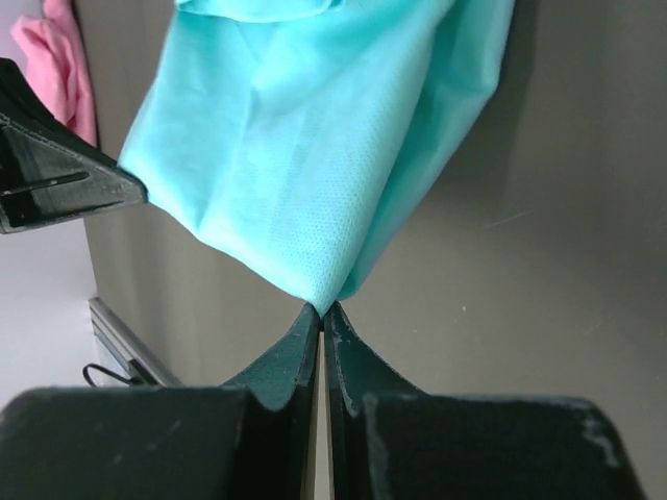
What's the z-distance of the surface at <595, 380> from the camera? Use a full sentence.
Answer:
The range from the camera to the surface at <595, 380> is 16.0 centimetres.
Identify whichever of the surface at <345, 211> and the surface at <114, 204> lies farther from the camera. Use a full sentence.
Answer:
Between the surface at <345, 211> and the surface at <114, 204>, the one lying at greater depth is the surface at <114, 204>.
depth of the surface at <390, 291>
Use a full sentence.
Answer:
The camera is separated from the surface at <390, 291> by 22.6 centimetres.
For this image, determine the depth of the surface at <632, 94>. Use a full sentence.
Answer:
From where the picture was taken, the surface at <632, 94> is about 13.1 centimetres away.
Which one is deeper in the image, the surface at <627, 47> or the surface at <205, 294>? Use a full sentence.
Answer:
Of the pair the surface at <205, 294> and the surface at <627, 47>, the one farther out is the surface at <205, 294>.
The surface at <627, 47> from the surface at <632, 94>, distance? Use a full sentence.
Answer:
Going straight from the surface at <627, 47> to the surface at <632, 94> covers 1.5 centimetres.
